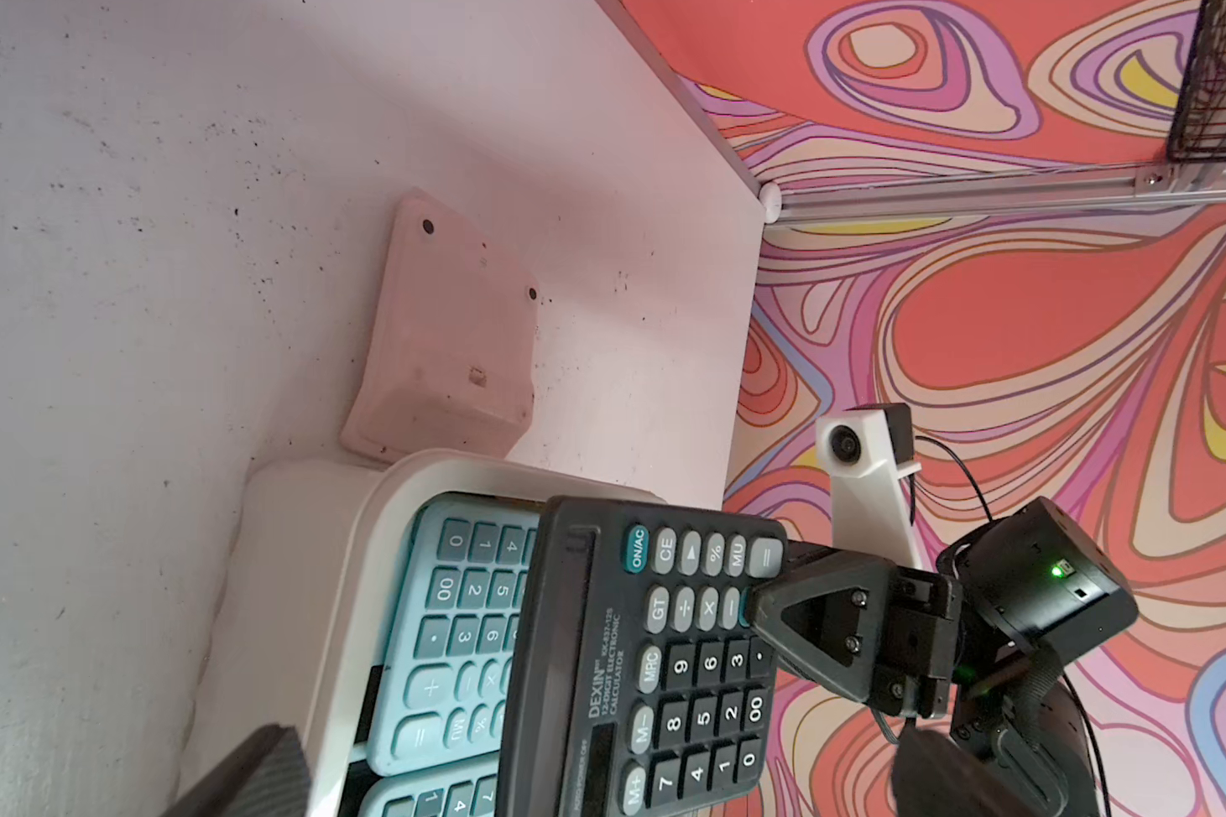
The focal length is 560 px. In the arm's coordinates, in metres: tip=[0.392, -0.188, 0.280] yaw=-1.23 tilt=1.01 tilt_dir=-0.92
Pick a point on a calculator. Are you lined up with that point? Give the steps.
Calculator: at (639, 684)
Where the gripper would land if lowered vertically: (106, 498)
Error right in the picture ≈ 0.093 m
Error up in the picture ≈ -0.058 m
Picture right, in the arm's axes = (cos(yaw), sin(yaw)) = (cos(-1.23), sin(-1.23)) = (0.334, -0.942)
Picture up, in the arm's axes = (-sin(yaw), cos(yaw)) = (0.942, 0.334)
Move = error right × picture right + error up × picture up = 0.093 × (0.334, -0.942) + (-0.058) × (0.942, 0.334) = (-0.024, -0.107) m
Goal = tip + move = (0.392, -0.188) + (-0.024, -0.107) = (0.368, -0.295) m
Distance to move = √((-0.024)² + (-0.107)²) = 0.110 m
Lined up (within 0.02 m)? 0.110 ≥ 0.02, so no
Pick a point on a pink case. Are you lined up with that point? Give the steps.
Pink case: at (444, 394)
Where the gripper would land if lowered vertically: (106, 498)
Error right in the picture ≈ 0.146 m
Error up in the picture ≈ 0.028 m
Picture right, in the arm's axes = (cos(yaw), sin(yaw)) = (cos(-1.23), sin(-1.23)) = (0.334, -0.942)
Picture up, in the arm's axes = (-sin(yaw), cos(yaw)) = (0.942, 0.334)
Move = error right × picture right + error up × picture up = 0.146 × (0.334, -0.942) + 0.028 × (0.942, 0.334) = (0.075, -0.128) m
Goal = tip + move = (0.392, -0.188) + (0.075, -0.128) = (0.467, -0.316) m
Distance to move = √(0.075² + (-0.128)²) = 0.148 m
Lined up (within 0.02 m)? 0.148 ≥ 0.02, so no
